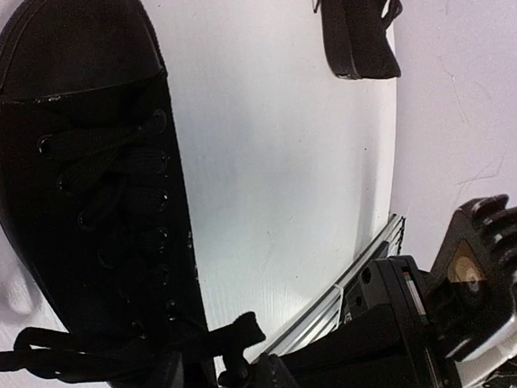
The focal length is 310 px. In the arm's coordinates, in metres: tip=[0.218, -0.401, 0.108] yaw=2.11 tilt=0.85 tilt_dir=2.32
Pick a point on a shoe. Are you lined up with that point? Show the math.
Shoe: at (358, 49)
Where the gripper would land if lowered vertically: (153, 316)
Gap right in the picture ≈ 0.254 m
Gap up in the picture ≈ 0.157 m
Picture right, in the arm's axes = (cos(yaw), sin(yaw)) = (cos(2.11), sin(2.11)) = (-0.513, 0.858)
Picture up, in the arm's axes = (-sin(yaw), cos(yaw)) = (-0.858, -0.513)
Move = gap right · picture right + gap up · picture up = 0.254 · (-0.513, 0.858) + 0.157 · (-0.858, -0.513) = (-0.265, 0.137) m
Goal = tip + move = (0.218, -0.401) + (-0.265, 0.137) = (-0.047, -0.264) m
Length of the move = √((-0.265)² + 0.137²) = 0.298 m
Lined up (within 0.02 m)? 0.298 ≥ 0.02, so no
